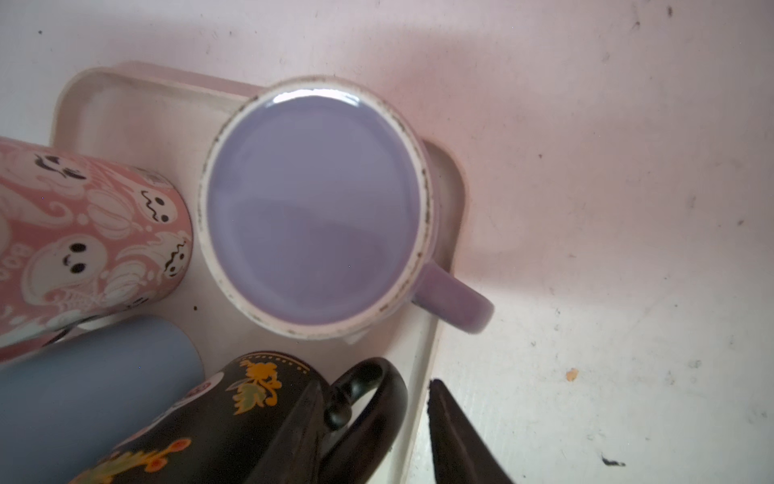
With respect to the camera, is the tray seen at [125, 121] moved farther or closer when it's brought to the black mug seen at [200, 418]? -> closer
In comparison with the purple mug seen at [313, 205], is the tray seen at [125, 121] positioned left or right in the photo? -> left
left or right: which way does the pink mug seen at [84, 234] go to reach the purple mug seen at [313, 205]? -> right
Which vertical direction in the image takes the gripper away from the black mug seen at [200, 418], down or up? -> up
